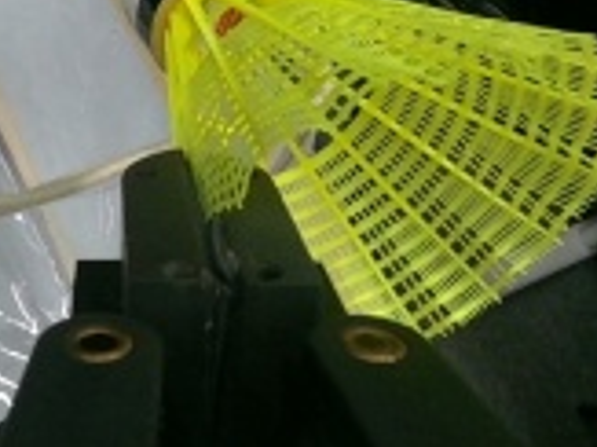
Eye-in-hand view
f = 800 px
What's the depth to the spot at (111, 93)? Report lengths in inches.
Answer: Roughly 17.2 inches from the viewpoint.
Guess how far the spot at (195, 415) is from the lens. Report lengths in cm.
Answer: 8.1 centimeters from the camera.
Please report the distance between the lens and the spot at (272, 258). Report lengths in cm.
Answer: Estimated at 8.4 centimeters.
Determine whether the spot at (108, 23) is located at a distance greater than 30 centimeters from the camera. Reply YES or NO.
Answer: YES
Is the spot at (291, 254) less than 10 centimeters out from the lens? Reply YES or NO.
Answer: YES
